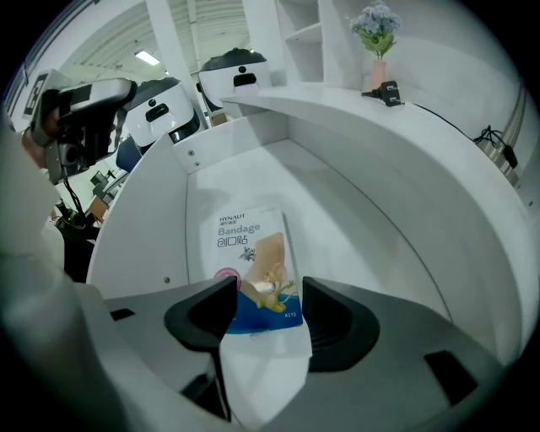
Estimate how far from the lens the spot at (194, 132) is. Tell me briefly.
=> The spot at (194, 132) sits 80.3cm from the camera.
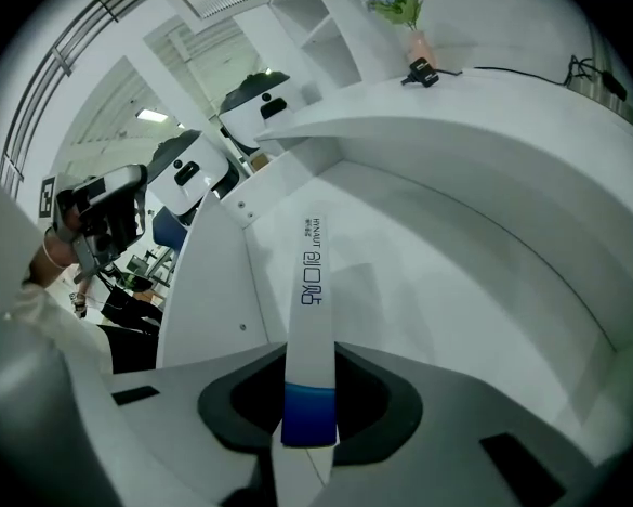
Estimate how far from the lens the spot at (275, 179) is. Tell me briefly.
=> The spot at (275, 179) sits 32.0cm from the camera.
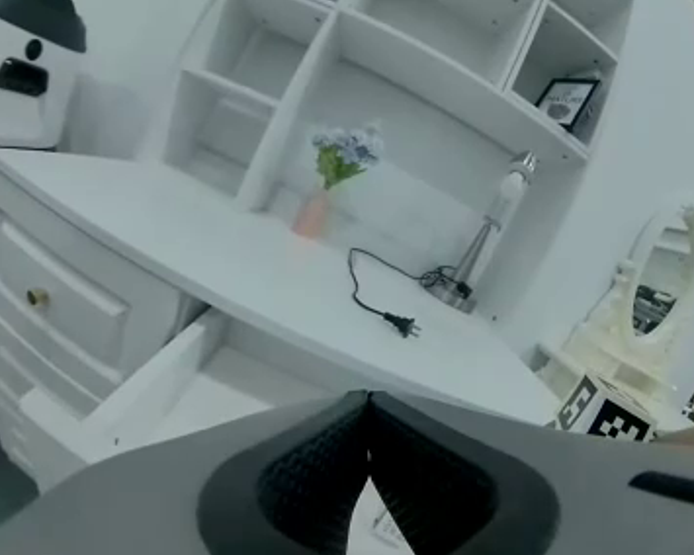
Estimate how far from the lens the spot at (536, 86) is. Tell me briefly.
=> The spot at (536, 86) sits 66.6cm from the camera.
